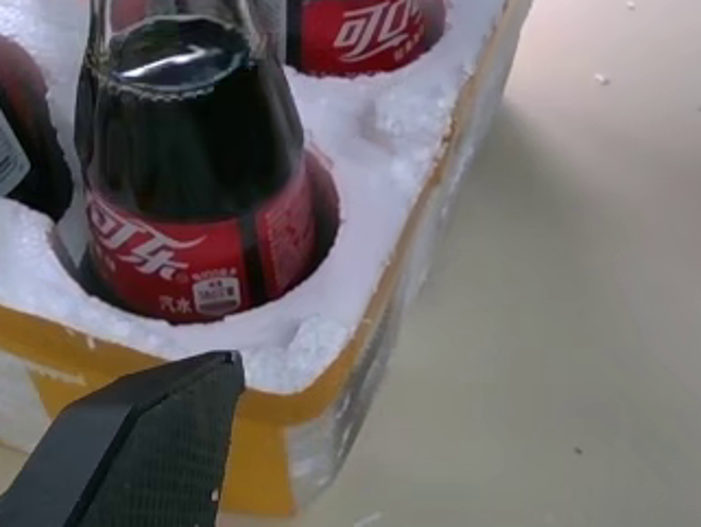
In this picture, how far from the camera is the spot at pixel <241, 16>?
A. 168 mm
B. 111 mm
A.
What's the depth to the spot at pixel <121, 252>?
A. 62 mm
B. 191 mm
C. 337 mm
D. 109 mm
B.
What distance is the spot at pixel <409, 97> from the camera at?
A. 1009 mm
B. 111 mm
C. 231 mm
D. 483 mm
C.
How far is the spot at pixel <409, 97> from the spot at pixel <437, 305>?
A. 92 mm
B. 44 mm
A.
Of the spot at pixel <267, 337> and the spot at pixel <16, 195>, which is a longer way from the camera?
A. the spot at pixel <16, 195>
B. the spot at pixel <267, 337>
A.
